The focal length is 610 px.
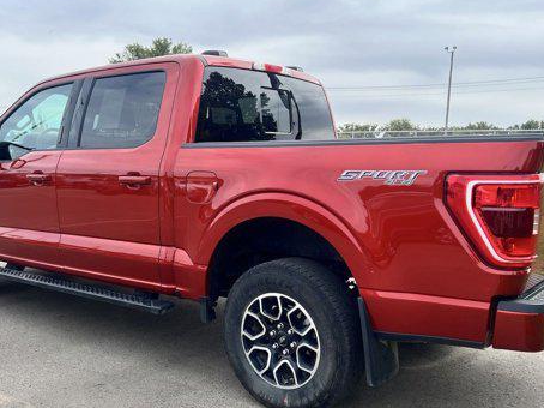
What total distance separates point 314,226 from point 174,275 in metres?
1.13

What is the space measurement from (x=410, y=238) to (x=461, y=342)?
52 cm

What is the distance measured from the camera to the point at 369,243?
2941 millimetres

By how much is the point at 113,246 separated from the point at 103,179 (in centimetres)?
46

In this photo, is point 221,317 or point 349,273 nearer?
point 349,273

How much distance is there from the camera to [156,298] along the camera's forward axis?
4.07 meters

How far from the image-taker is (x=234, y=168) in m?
3.46

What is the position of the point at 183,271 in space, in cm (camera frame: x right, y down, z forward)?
(-55, 42, 375)

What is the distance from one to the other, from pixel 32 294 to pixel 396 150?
171 inches

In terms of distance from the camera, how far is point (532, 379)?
392 cm

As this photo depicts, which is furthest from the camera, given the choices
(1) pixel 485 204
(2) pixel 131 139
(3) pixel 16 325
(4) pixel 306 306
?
(3) pixel 16 325

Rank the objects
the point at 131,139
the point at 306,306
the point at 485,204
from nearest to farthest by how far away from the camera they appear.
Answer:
the point at 485,204 < the point at 306,306 < the point at 131,139

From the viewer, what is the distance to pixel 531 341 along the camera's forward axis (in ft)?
8.58

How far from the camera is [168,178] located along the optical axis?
3.75 m

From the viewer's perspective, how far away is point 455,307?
2.73 metres

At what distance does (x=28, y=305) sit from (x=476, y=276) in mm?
4242

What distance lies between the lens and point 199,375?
153 inches

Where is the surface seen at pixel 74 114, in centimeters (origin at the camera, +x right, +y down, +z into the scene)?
(-146, -66, 450)

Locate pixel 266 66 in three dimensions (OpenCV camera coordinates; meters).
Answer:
(-0.04, -0.99, 4.48)

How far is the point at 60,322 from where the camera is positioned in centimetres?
497

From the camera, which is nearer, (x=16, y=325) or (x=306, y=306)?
(x=306, y=306)

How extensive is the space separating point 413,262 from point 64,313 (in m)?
3.52

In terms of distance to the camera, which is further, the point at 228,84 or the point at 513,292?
the point at 228,84
